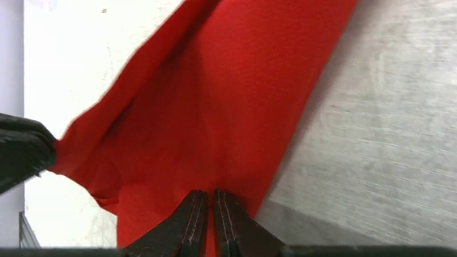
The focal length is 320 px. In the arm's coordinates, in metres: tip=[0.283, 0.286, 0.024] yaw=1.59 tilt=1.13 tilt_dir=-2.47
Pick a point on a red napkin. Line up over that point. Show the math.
Red napkin: pixel (200, 113)
Going straight down, the gripper lands at: (206, 192)
Gap right in the picture ≈ 0.003 m
Gap up in the picture ≈ 0.037 m
Picture right, in the arm's axes = (cos(yaw), sin(yaw)) = (cos(1.59), sin(1.59)) = (-0.019, 1.000)
Picture up, in the arm's axes = (-sin(yaw), cos(yaw)) = (-1.000, -0.019)
Move = gap right × picture right + gap up × picture up = 0.003 × (-0.019, 1.000) + 0.037 × (-1.000, -0.019) = (-0.037, 0.002) m
New position = tip + move = (0.283, 0.286) + (-0.037, 0.002) = (0.246, 0.288) m
Distance to move = √((-0.037)² + 0.002²) = 0.037 m
Already lined up (within 0.02 m)? 0.037 ≥ 0.02, so no
